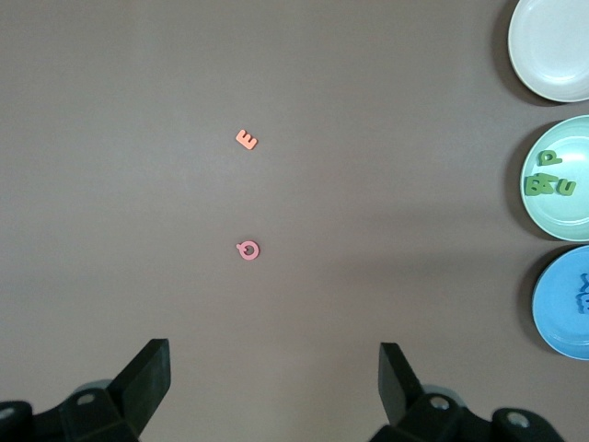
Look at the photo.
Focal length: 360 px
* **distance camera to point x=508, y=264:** 0.60 metres
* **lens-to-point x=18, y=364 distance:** 0.65 metres
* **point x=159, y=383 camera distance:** 0.14 metres
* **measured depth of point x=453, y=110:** 0.57 metres
